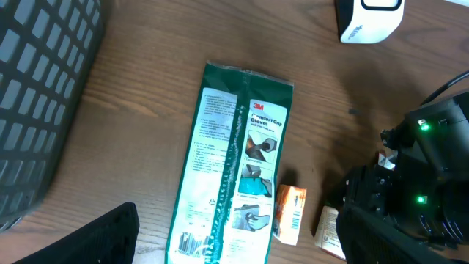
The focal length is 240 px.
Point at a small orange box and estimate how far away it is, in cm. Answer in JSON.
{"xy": [290, 193], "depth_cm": 32.3}
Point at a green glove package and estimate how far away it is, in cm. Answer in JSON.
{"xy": [220, 229], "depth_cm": 31.1}
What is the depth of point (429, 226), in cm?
21.2
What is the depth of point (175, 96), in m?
0.375
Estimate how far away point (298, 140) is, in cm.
39.0
